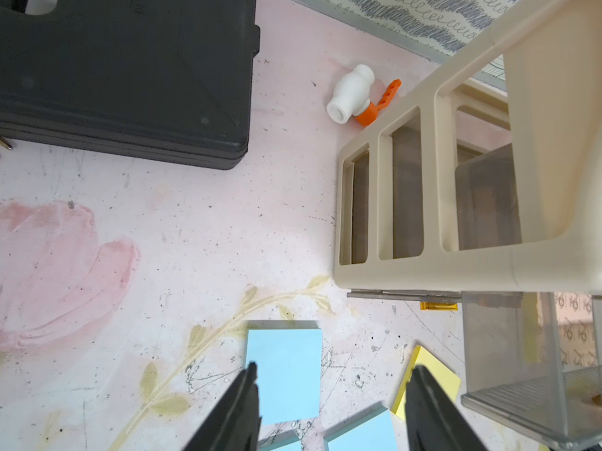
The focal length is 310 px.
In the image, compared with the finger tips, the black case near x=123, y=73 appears higher.
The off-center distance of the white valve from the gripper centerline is 2cm to the right.
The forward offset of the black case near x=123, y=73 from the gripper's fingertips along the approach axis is 19cm.
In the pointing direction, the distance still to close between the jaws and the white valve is 33cm.
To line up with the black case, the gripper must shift left.
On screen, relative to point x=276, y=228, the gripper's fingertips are lower.
